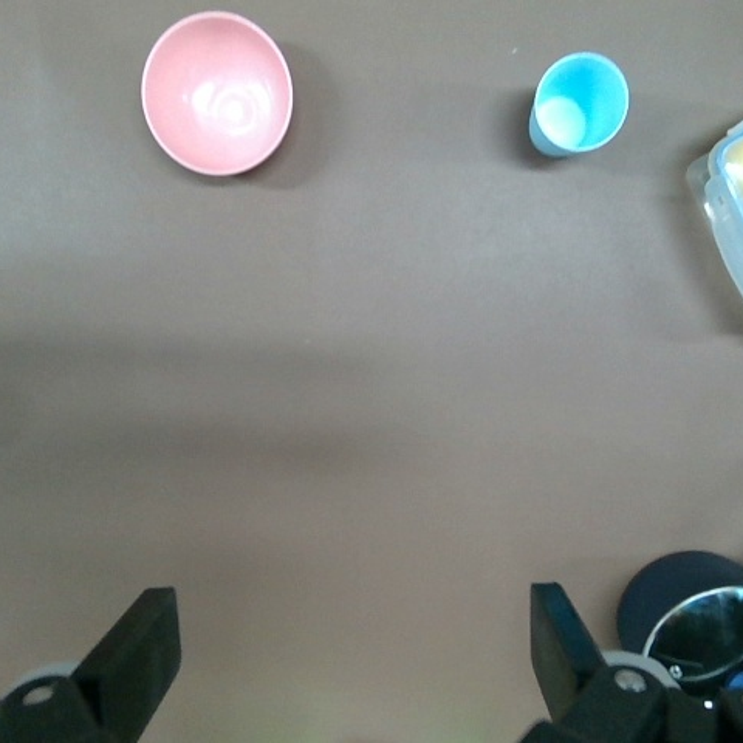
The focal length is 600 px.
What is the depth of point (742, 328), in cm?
59.7
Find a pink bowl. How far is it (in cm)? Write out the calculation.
Pixel: (215, 78)
Opposite edges: (141, 92), (291, 92)
Span in pixels = 291 − 141 = 150 px
True span ≈ 13.5 cm
Depth = focal length × true span / span in pixels = 600 × 13.5 / 150 = 54.0 cm
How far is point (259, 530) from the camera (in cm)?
64.8
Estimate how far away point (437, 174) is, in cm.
57.9
